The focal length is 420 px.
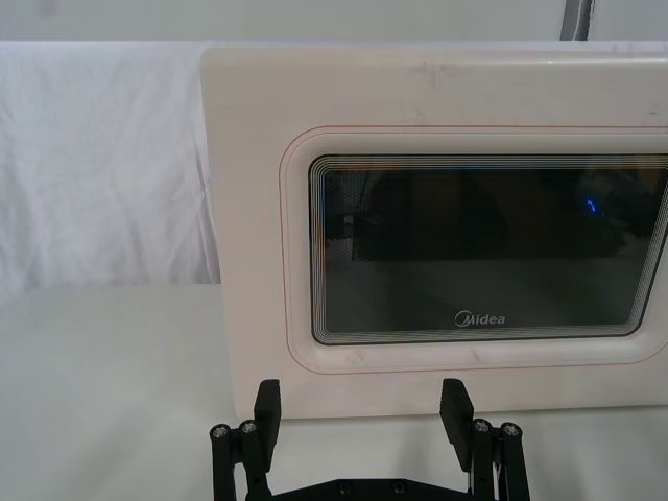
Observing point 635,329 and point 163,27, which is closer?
point 635,329

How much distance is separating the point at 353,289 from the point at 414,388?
8.9 cm

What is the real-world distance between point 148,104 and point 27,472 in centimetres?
43.0

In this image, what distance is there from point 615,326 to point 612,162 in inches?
4.75

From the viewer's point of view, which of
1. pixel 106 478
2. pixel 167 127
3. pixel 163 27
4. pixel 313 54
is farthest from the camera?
pixel 163 27

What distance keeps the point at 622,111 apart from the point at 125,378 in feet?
1.386

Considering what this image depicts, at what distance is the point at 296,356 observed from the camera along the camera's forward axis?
0.275m

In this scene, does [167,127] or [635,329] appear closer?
[635,329]

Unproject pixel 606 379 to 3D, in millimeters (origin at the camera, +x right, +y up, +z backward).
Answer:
(195, -92, -296)

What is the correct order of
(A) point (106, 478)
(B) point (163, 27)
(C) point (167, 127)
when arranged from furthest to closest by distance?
(B) point (163, 27) > (C) point (167, 127) > (A) point (106, 478)

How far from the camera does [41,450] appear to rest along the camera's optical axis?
298 mm

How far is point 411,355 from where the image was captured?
0.926 ft

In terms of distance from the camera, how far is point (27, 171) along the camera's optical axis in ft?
1.831

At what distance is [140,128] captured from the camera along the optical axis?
1.795ft

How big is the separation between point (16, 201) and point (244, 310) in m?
0.509

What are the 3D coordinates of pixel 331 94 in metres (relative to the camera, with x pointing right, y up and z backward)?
(-0.003, 0.081, -0.212)

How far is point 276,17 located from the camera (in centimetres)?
73.2

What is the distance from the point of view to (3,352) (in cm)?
41.2

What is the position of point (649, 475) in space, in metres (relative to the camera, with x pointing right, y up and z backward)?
(0.201, -0.144, -0.264)

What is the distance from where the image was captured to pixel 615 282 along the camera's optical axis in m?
0.273

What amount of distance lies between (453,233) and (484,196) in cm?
2.8

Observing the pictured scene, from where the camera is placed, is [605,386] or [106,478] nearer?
[106,478]

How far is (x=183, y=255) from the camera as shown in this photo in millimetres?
612
